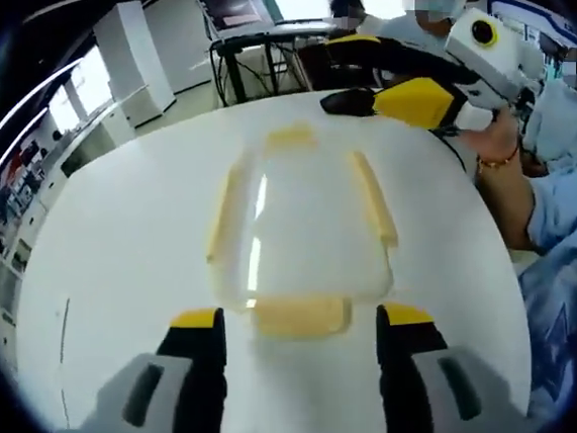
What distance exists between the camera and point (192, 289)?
0.165 m

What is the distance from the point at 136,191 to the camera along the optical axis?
11.05 inches

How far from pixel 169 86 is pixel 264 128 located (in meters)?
4.112

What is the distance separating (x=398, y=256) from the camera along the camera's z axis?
0.151m

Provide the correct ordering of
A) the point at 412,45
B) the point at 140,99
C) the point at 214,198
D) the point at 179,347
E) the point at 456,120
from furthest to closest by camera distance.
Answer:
the point at 140,99, the point at 214,198, the point at 412,45, the point at 456,120, the point at 179,347

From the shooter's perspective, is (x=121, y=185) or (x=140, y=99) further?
(x=140, y=99)

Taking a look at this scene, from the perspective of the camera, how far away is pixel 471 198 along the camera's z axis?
165 millimetres

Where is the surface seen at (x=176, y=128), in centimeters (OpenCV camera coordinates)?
(-25.2, -19.1, 39.9)

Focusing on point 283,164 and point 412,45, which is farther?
point 283,164

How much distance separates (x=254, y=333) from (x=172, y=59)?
4.580m

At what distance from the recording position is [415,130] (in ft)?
0.814

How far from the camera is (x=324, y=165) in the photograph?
0.228 m

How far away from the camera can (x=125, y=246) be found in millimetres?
212

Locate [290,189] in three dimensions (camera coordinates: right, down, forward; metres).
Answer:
(0.002, -0.027, 0.215)

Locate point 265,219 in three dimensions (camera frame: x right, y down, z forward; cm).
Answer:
(-2.2, 0.2, 19.7)

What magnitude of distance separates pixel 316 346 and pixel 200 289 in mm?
105

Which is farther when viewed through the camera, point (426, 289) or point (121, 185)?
point (121, 185)

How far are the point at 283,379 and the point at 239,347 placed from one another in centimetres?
3.9

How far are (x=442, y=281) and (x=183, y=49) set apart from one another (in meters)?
4.533

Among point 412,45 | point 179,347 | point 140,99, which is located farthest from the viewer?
point 140,99

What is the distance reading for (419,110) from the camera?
0.084m

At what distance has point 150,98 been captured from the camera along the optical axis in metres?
2.541

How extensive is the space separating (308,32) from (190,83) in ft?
13.797
